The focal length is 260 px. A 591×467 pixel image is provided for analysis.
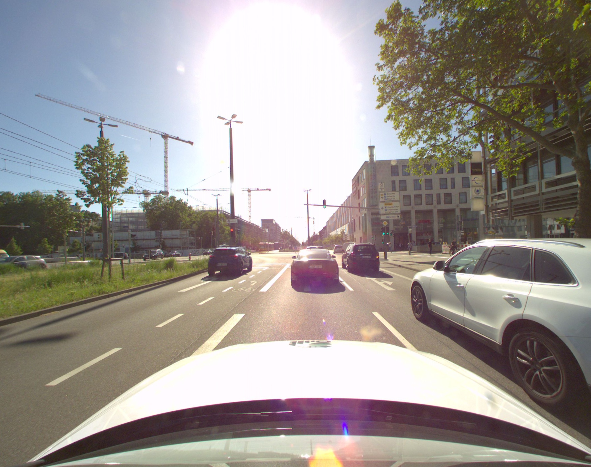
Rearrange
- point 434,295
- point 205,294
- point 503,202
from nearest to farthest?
point 434,295
point 205,294
point 503,202

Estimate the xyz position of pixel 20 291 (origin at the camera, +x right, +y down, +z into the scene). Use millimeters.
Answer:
(-9240, 1954, 8975)

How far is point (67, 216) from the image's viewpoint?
68.5 feet

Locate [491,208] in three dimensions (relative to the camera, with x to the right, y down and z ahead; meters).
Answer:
(16.46, -2.04, 20.67)

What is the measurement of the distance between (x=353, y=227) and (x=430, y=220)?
76.0 ft

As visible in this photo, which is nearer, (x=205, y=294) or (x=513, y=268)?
(x=513, y=268)

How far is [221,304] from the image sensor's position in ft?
22.8

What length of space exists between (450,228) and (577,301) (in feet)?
224

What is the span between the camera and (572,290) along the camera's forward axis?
2121 millimetres

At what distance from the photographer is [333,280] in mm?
9528

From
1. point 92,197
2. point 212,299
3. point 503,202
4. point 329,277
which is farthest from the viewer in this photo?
point 503,202

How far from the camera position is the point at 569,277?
223cm

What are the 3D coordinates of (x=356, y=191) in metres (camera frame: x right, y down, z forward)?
(17.45, -11.57, 72.01)

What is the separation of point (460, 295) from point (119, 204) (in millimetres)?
12334

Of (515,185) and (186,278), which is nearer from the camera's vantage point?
(186,278)

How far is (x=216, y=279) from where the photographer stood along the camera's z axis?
12.3 m

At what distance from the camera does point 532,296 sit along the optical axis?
243 cm

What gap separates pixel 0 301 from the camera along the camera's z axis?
699cm

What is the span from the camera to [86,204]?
1056 cm

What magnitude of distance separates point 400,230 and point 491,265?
6299cm

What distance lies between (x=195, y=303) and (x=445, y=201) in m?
64.0

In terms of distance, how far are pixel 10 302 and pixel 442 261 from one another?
9899 millimetres

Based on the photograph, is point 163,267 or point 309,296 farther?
point 163,267
